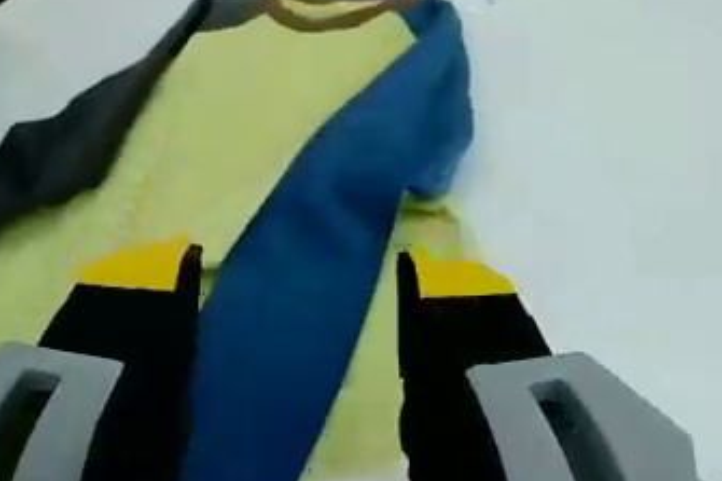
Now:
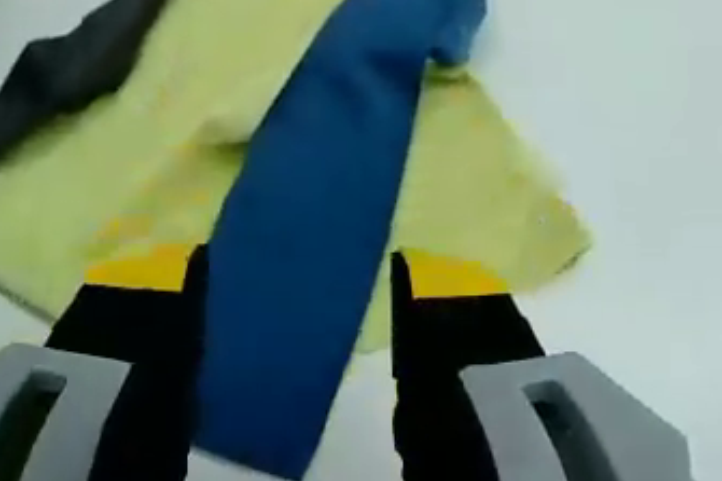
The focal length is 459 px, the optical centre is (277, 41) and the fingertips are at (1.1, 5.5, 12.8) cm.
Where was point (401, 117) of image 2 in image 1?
[372, 251]
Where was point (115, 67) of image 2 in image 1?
[96, 162]
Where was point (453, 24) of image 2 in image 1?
[436, 155]
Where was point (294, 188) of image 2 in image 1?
[257, 323]
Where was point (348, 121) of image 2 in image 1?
[316, 258]
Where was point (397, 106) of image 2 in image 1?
[368, 243]
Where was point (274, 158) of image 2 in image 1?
[243, 290]
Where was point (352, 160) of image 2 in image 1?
[316, 298]
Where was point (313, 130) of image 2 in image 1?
[281, 265]
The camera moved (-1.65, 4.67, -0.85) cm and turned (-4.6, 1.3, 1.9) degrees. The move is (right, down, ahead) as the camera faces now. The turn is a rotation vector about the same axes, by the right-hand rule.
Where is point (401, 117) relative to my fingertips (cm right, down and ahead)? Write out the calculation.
Match in image 1: (372, 251)
Lens distortion: too large to triangulate
Estimated depth: about 21.5 cm
Right of the camera: about 6.0 cm
Down from the camera: about 3.7 cm
Offset = (right, down, depth) - fingertips = (6.0, 3.7, 21.5) - (1.1, 5.5, 12.8) = (4.9, -1.8, 8.7) cm
Between the fingers? no
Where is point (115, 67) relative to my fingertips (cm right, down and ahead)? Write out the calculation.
Match in image 1: (96, 162)
Lens distortion: too large to triangulate
Estimated depth: about 29.9 cm
Right of the camera: about -11.1 cm
Down from the camera: about 1.8 cm
Offset = (right, down, depth) - fingertips = (-11.1, 1.8, 29.9) - (1.1, 5.5, 12.8) = (-12.2, -3.7, 17.1) cm
Between the fingers? no
